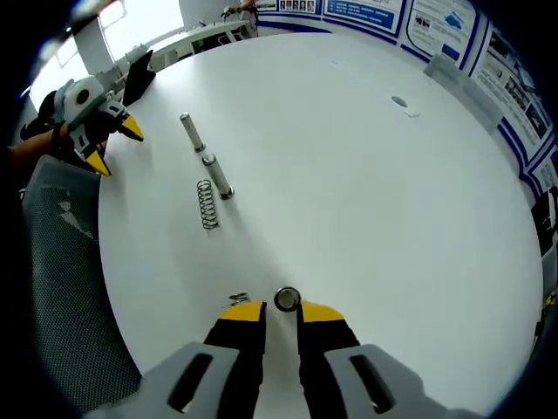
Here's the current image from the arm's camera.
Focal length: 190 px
how far away is the point at (180,89) from the camera in this shot
Use millimeters. No need to be exact. Return JSON.
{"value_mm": 305}
Looking at this photo, what's the depth of the point at (177,293)? Use millimeters. No need to be exact. Return JSON.
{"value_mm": 144}
Tell me the distance between the camera and the point at (222,283). Use millimeters. No need to be exact. Return JSON.
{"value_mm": 149}
Range to the point at (234,100)? Use millimeters. No need to be exact. Return JSON.
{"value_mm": 259}
Straight-line distance, the point at (184,246) to the point at (234,100)? Use millimeters. No need to be exact. Return JSON.
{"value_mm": 245}
Estimate the real-world distance between the point at (402,238) and the point at (390,249). Use millimeters. No need to be exact. Return JSON.
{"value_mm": 21}
Tell me how far into the scene the point at (402,238) sits, measured from the camera. Use millimeters. No need to be exact. Return JSON.
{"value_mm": 163}
